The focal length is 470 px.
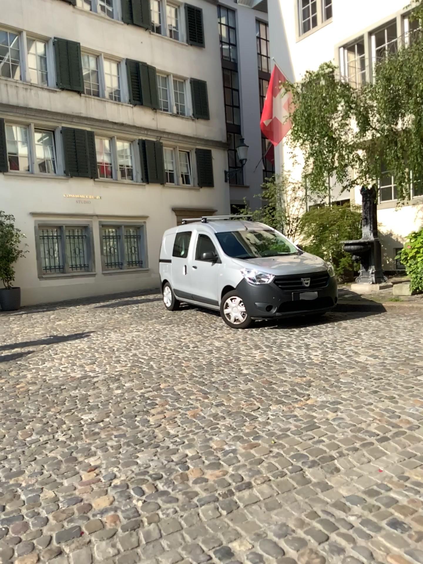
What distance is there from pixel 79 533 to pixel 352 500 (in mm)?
1375

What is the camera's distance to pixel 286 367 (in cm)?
466

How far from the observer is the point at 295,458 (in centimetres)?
286

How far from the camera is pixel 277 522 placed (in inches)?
89.4

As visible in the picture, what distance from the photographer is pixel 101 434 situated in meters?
3.45

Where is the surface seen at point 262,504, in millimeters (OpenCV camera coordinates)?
(258, 1160, 2424)

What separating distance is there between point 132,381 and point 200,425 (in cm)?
146

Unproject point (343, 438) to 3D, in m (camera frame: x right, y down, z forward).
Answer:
(0.86, 1.03, 3.05)

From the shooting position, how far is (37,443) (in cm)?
338

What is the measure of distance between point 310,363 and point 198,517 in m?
2.60

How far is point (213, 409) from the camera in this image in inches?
147

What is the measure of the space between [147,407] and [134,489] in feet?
4.20

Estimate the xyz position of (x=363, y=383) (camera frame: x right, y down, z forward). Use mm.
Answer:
(1289, 878, 3996)

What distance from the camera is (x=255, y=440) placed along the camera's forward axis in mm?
3129

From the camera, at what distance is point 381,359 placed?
463 cm

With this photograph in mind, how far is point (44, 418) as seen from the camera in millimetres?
3838
